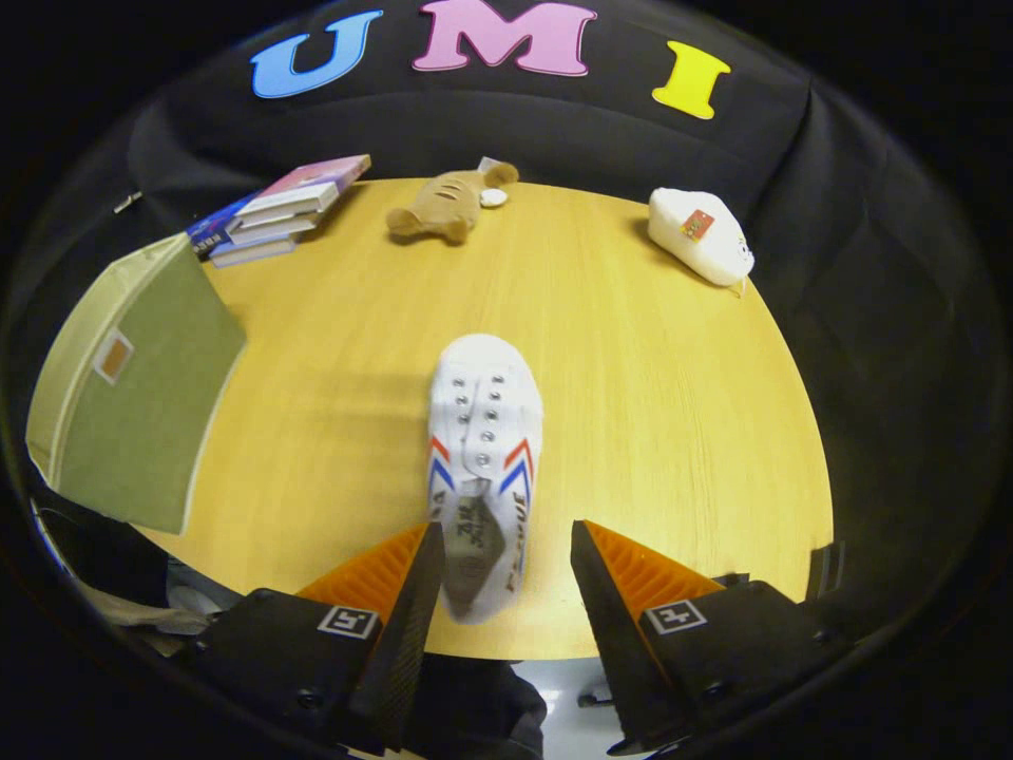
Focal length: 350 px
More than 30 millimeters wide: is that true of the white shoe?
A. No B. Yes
B.
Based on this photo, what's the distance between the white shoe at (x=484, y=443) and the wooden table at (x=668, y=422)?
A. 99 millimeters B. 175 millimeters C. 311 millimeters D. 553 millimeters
B.
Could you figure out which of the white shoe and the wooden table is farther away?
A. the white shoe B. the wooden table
B.
